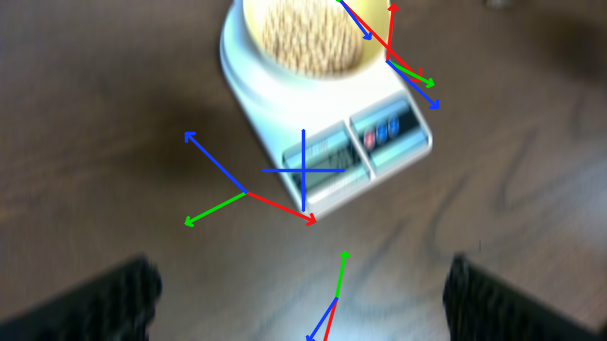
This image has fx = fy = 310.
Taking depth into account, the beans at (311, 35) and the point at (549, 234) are 12.5 in apart.
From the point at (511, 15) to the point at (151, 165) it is 17.6 in.
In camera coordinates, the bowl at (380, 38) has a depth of 10.1 in.
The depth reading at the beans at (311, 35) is 10.6 in.
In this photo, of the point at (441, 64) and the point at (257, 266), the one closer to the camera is the point at (257, 266).
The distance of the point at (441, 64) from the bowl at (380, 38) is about 5.0 in.
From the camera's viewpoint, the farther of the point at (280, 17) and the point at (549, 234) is the point at (549, 234).
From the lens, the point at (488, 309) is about 3.1 in away.
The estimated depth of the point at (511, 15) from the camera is 14.8 in.
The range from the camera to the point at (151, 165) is 10.9 in.
